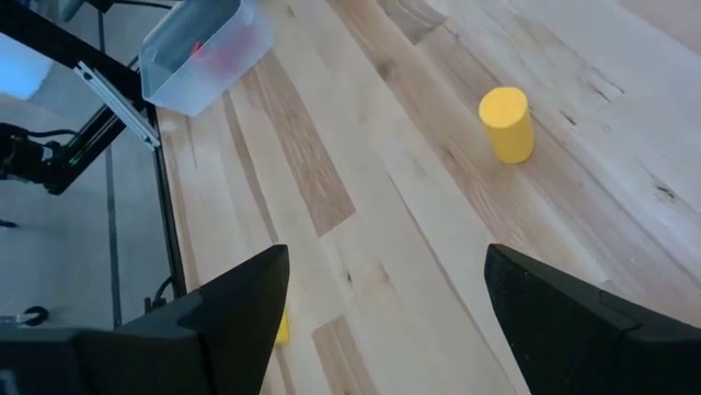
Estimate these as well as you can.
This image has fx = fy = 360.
Prompt: The small yellow wooden cylinder @ (505, 114): how wide? (in centimetres)
Response: About 2.9 centimetres

